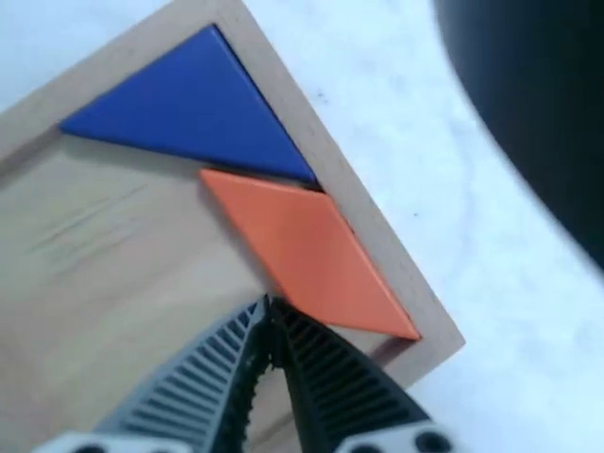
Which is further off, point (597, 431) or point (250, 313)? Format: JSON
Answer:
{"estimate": "point (597, 431)"}
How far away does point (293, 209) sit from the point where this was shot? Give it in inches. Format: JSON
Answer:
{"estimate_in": 4.5}
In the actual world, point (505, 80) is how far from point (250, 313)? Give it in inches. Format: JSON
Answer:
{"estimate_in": 3.9}
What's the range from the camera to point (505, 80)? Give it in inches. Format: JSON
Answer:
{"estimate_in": 4.9}
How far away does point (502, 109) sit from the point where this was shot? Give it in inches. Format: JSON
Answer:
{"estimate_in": 4.9}
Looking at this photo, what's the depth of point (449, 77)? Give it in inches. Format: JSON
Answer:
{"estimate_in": 4.9}
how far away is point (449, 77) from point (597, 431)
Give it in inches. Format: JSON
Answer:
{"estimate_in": 4.7}
